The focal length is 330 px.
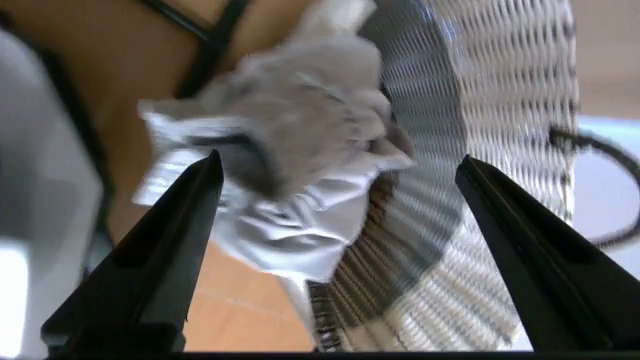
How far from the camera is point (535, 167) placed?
35.9 centimetres

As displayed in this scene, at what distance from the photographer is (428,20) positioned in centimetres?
37.7

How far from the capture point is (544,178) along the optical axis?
13.82 inches

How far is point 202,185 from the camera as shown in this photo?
14.1cm

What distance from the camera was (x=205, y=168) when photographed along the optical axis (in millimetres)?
148
